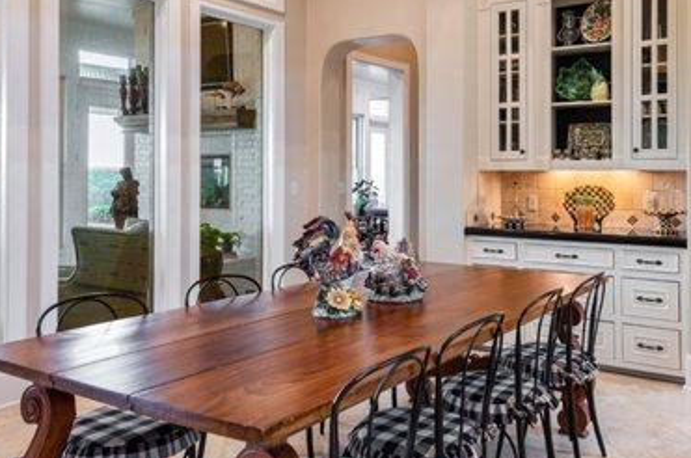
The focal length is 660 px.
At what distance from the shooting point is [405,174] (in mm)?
7160

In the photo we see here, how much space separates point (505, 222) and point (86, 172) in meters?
2.94

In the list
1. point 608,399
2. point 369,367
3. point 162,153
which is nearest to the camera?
point 369,367

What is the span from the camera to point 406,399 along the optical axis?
13.2ft

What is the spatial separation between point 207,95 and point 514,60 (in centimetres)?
243

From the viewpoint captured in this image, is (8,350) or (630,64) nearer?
(8,350)

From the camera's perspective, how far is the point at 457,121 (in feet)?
15.5

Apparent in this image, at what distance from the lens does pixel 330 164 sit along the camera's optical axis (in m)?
6.16

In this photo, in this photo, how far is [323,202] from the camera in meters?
6.12

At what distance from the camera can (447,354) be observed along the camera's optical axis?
2.03 m

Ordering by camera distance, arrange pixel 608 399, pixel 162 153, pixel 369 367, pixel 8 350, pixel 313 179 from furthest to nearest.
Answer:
pixel 313 179
pixel 162 153
pixel 608 399
pixel 8 350
pixel 369 367

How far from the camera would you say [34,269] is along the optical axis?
14.1 ft

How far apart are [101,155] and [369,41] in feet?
7.85

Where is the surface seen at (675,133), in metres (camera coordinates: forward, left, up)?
(4.05, -2.14, 0.62)

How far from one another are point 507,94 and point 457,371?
94.5 inches

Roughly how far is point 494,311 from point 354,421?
143 cm

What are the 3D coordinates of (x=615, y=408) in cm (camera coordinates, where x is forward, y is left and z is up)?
(361, -152, -101)

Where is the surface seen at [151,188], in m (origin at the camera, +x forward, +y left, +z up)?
(5.02, 1.38, 0.30)

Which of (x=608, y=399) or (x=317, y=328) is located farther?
(x=608, y=399)

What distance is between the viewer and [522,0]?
463cm

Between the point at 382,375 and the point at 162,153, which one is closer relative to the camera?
the point at 382,375

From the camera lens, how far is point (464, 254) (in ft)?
15.7

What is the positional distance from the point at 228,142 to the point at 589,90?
292cm
